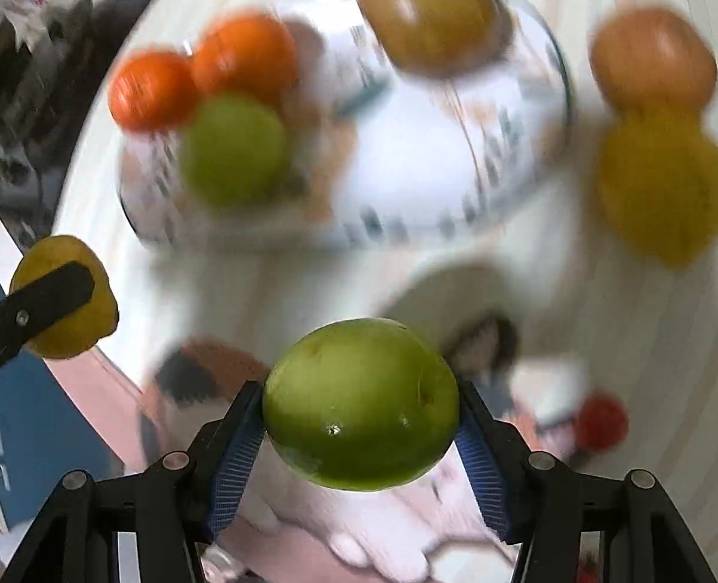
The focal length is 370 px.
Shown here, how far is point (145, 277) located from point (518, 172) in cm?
24.0

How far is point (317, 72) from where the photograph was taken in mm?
182

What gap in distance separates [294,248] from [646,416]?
19.8cm

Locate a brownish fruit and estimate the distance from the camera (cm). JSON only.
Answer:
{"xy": [428, 12], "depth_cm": 11.0}

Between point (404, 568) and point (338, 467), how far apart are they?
5.34 inches

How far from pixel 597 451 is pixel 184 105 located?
29.5 centimetres

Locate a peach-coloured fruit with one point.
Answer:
(655, 61)

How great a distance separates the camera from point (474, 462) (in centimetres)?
8.7

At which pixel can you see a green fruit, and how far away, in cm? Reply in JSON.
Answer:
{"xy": [234, 150], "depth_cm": 14.8}

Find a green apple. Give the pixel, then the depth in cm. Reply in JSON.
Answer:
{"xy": [359, 404], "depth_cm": 8.5}

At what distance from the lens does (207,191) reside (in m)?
0.16

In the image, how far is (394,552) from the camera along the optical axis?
16.5 cm

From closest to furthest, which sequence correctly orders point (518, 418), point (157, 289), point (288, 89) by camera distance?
point (518, 418) → point (288, 89) → point (157, 289)

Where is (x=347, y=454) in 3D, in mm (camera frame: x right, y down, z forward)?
(-3, 41, 86)

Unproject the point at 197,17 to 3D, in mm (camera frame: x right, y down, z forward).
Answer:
(-142, -243, 236)

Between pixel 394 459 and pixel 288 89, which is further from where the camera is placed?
pixel 288 89

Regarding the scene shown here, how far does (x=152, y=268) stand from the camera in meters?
0.23

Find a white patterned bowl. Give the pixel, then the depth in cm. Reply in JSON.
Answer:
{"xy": [419, 174], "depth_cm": 15.9}

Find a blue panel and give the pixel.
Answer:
(31, 425)

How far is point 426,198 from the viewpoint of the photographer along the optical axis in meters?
0.15

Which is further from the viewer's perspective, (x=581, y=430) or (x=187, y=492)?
(x=581, y=430)

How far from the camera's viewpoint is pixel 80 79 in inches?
11.84

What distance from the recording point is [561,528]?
0.05 m
